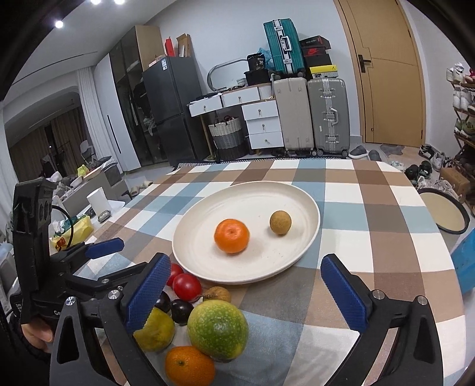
In reality, the small brown fruit at (280, 223) is 2.7cm wide.
A string stretched from the small brown fruit at (280, 223) to the green fruit at (218, 330) would measure 14.6cm.
The white plate and the small brown fruit at (280, 223) differ in depth, and the closer of them is the small brown fruit.
Relative to the camera, the green fruit at (218, 330) sits at a depth of 10.2cm.
